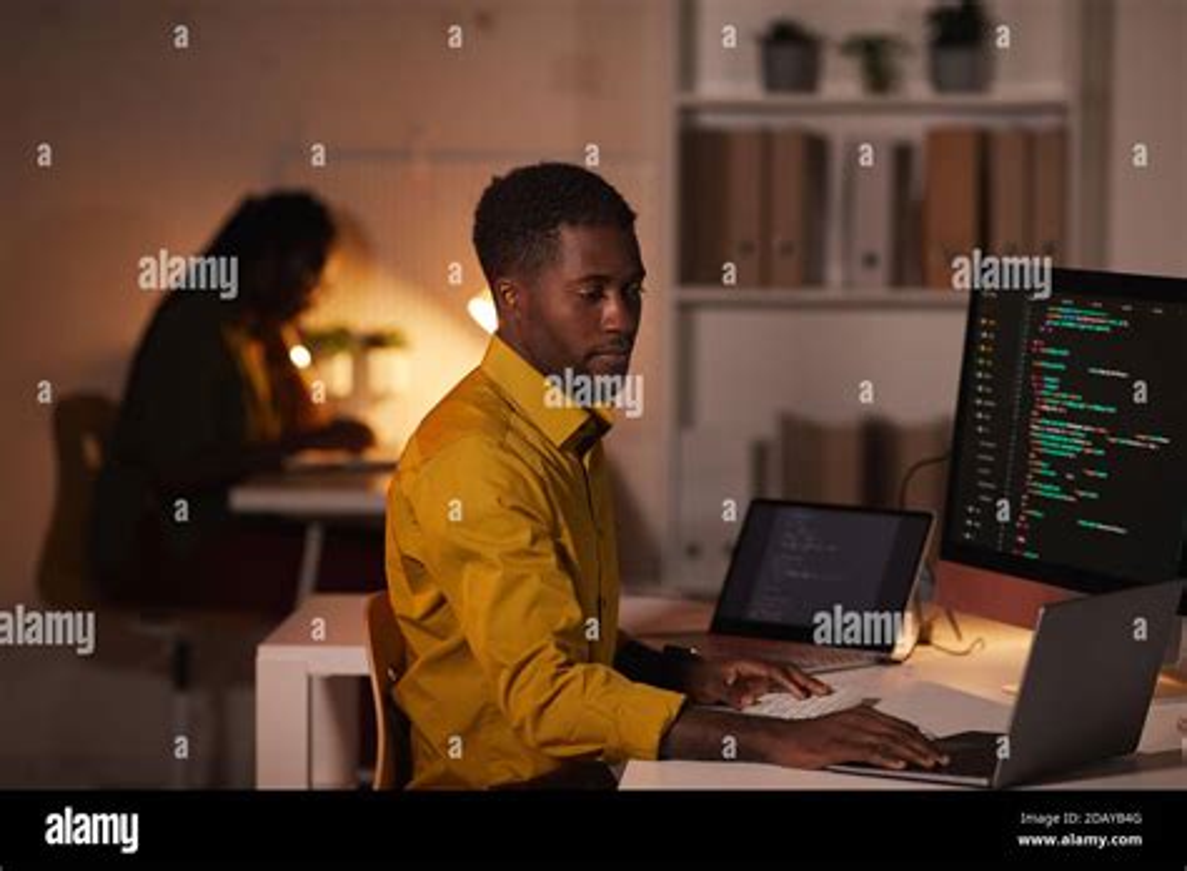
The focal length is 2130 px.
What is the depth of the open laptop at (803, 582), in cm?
264.5
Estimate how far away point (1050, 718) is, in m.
1.970
